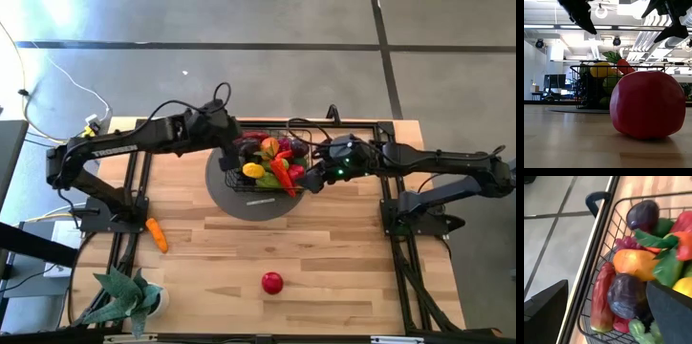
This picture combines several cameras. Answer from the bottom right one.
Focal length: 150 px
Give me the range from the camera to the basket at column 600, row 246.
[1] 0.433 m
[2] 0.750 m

1

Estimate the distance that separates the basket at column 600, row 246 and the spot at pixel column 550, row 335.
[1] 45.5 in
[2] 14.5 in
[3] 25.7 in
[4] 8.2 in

2

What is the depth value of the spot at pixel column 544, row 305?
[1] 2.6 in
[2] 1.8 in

1

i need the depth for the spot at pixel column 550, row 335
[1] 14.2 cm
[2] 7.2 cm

2

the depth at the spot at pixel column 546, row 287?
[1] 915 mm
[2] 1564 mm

2

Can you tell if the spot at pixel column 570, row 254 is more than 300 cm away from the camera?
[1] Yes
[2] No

2

